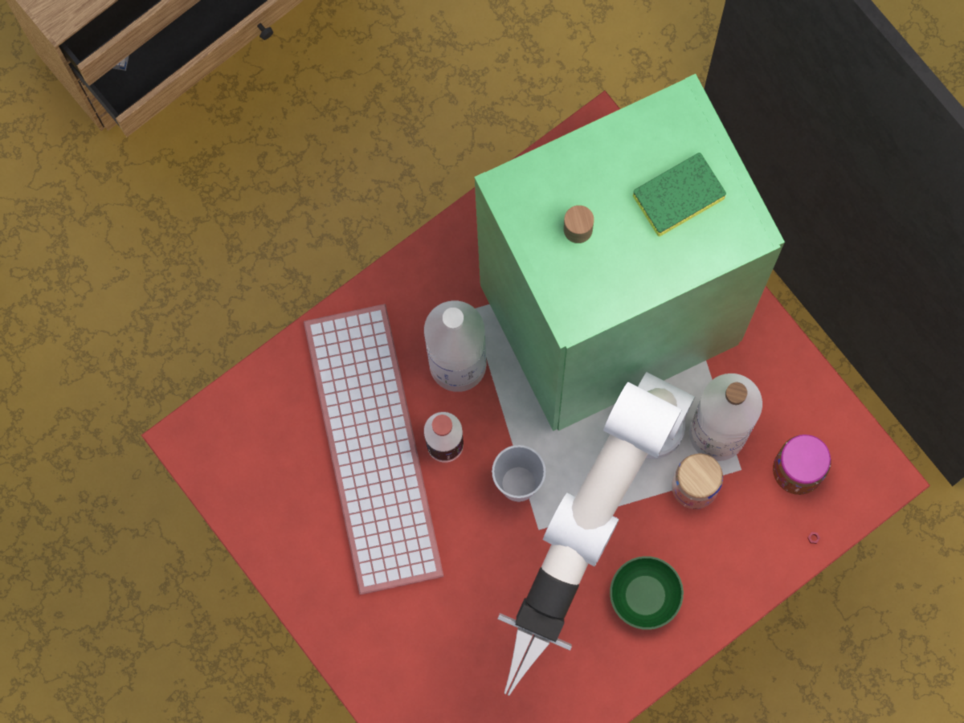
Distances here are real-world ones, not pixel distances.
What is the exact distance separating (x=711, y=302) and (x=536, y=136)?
1.549 m

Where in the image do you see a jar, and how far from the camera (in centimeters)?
[697,481], 348.9 centimeters

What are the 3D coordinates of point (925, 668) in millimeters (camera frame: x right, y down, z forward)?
(841, 583, 4467)

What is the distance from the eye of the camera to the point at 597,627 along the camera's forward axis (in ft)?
11.658

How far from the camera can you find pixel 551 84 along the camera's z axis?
4.723m

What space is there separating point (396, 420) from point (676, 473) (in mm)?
439

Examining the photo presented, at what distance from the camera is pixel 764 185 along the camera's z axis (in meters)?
4.306

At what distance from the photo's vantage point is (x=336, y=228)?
15.304ft

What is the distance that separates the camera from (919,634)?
4481mm

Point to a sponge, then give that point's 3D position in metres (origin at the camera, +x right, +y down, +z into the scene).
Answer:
(679, 194), at (0.257, -0.217, 3.063)

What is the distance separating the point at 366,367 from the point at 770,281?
1263 mm

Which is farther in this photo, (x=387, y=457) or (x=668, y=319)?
(x=387, y=457)

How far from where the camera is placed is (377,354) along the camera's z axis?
3.633 meters

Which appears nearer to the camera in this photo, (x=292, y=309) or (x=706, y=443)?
(x=706, y=443)

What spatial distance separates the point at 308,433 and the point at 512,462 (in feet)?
1.048

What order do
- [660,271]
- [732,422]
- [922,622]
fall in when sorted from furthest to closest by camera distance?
[922,622] > [732,422] > [660,271]

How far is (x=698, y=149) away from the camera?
10.173ft

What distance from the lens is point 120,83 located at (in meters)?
4.419

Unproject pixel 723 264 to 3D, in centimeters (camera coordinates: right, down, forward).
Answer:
(31.5, -12.6, 306.7)
